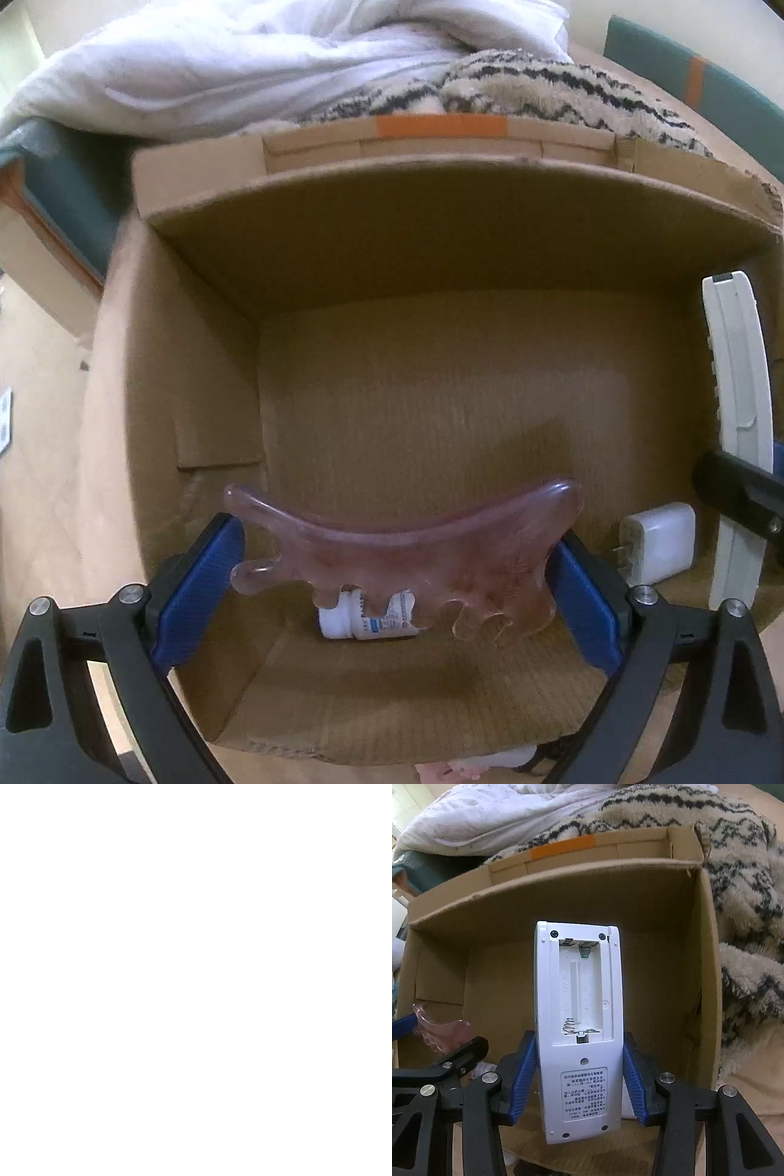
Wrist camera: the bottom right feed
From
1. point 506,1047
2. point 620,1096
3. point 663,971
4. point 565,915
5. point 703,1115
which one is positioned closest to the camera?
point 703,1115

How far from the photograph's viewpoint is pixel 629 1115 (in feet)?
0.515

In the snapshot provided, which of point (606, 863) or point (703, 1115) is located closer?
point (703, 1115)

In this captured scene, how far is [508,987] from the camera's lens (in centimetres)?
23.9

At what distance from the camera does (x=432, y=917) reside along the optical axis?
0.529 ft

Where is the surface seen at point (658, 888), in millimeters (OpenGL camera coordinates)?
(44, 57, -121)

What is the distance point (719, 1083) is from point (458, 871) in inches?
28.47

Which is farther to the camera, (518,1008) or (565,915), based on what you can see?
(518,1008)

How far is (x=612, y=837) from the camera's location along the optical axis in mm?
241

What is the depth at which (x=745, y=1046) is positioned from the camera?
0.157m

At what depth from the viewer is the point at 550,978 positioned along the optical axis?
0.332 ft

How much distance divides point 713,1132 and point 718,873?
24.4cm

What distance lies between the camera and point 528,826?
384 mm

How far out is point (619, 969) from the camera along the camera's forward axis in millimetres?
113

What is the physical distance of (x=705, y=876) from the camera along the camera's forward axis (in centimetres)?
9.4

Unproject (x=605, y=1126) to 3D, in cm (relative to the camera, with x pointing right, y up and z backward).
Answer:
(1.1, -8.4, -10.2)

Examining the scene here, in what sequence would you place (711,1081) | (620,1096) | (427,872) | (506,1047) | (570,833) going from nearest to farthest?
(711,1081) < (620,1096) < (506,1047) < (570,833) < (427,872)

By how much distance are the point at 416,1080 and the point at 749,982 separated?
0.768 feet

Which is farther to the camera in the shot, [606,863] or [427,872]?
[427,872]

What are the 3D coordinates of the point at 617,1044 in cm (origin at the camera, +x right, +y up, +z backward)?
(1.5, -3.3, -10.7)

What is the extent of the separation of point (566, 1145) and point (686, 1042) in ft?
0.407

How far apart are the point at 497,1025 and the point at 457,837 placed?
430 mm

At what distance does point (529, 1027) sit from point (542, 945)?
143 millimetres
